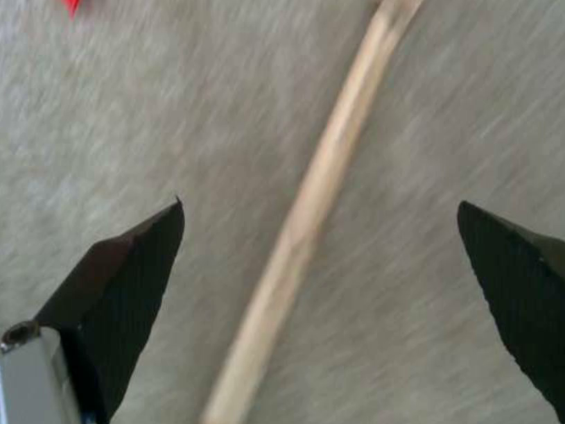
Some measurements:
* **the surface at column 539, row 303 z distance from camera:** 0.08 meters
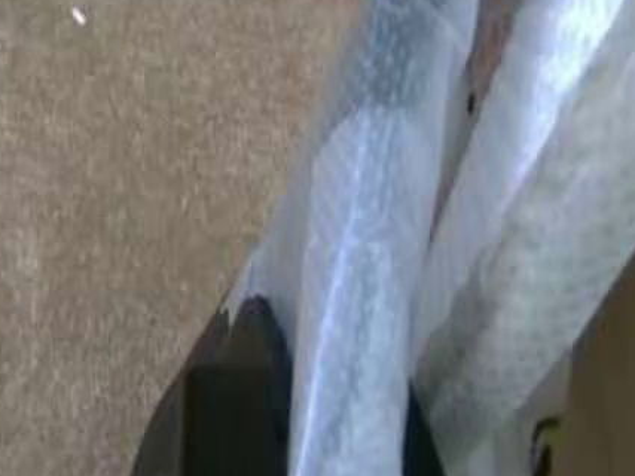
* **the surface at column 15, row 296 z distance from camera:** 0.40 meters
